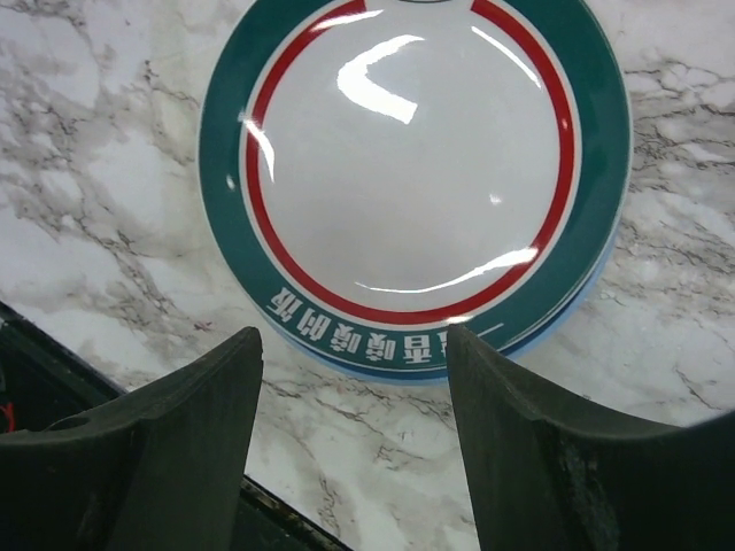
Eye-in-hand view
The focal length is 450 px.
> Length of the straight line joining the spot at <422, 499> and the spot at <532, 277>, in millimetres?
~155 millimetres
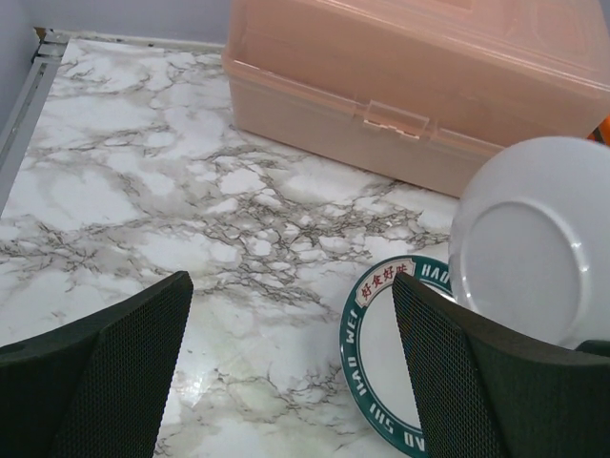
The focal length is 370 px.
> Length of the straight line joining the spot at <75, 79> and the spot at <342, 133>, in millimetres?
~390 millimetres
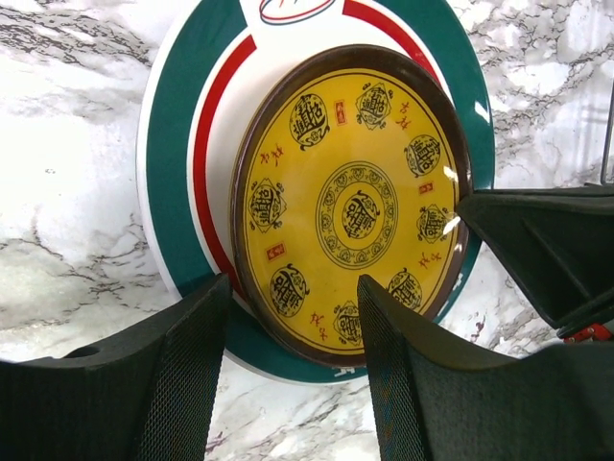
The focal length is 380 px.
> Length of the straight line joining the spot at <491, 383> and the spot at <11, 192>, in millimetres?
~199 millimetres
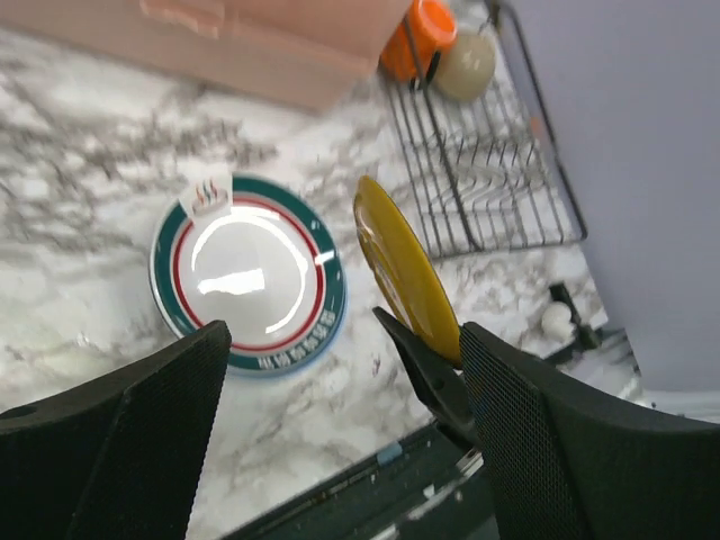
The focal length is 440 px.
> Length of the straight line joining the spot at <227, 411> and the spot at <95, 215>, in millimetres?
~229 millimetres
